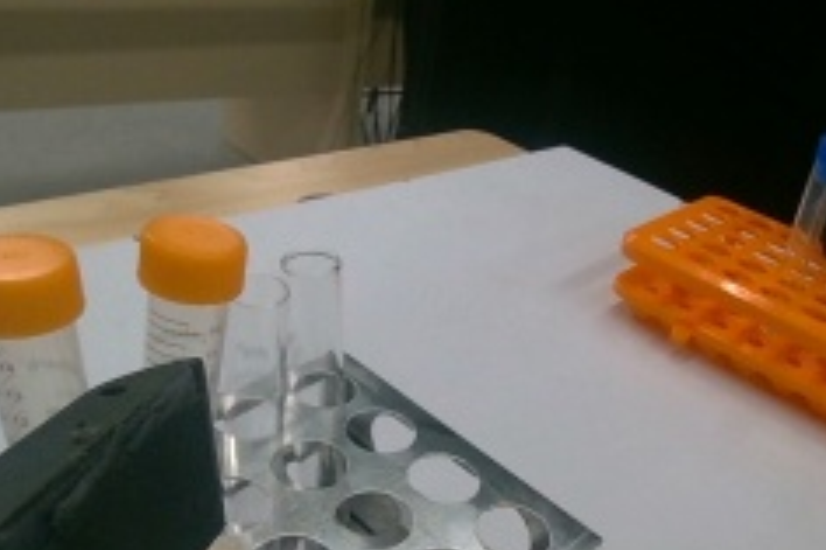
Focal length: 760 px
Input: Assuming the camera doesn't move, which way should the orange cap at (194, 246) be pushed sideways so it sits in the horizontal centre of the image?
Output: right
Input: Is the orange cap at (194, 246) too wide for a 0.36 inches grip? Answer yes or no.
Output: Yes
